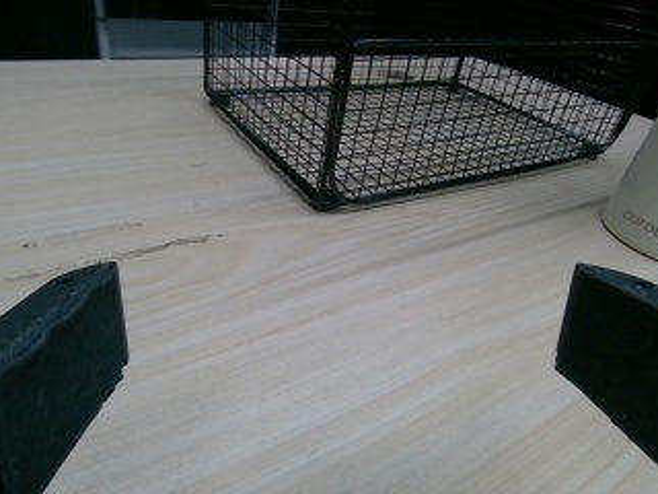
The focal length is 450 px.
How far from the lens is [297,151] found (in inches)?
13.71

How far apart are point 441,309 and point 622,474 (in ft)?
0.30

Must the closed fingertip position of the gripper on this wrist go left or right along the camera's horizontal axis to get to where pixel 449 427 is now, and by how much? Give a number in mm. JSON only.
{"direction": "right", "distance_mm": 42}

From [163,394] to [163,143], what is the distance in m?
0.23

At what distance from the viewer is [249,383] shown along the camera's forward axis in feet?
0.56

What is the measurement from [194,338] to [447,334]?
115 millimetres

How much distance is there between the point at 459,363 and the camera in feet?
0.65

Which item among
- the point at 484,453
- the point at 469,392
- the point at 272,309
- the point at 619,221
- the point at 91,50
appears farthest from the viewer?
the point at 91,50

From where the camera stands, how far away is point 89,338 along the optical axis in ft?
0.24

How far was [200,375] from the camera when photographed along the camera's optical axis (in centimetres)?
17.2

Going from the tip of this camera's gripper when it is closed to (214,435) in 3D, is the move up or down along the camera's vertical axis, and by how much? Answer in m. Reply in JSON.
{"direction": "down", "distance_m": 0.058}

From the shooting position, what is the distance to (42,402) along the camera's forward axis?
6.0 cm

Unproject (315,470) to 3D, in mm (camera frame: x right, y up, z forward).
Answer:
(-5, -75, 149)

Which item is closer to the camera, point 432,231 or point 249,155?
point 432,231

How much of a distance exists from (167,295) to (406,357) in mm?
112

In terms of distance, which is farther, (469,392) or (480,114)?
(480,114)

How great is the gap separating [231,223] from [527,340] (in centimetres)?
16.7

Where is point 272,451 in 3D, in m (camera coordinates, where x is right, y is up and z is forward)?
(-0.020, -0.070, 0.152)

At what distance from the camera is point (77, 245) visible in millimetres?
222

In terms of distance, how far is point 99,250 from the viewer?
0.22 m

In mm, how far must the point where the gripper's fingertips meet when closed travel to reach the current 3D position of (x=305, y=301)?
104

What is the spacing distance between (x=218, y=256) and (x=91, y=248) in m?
0.07

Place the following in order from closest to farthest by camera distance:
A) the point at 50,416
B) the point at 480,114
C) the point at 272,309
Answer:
the point at 50,416, the point at 272,309, the point at 480,114

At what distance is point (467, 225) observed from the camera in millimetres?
297

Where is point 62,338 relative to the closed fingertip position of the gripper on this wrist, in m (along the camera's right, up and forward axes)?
(-0.043, -0.006, -0.050)

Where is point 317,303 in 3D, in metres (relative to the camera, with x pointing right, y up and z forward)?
(-0.006, -0.027, 0.215)

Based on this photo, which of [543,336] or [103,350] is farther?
[543,336]
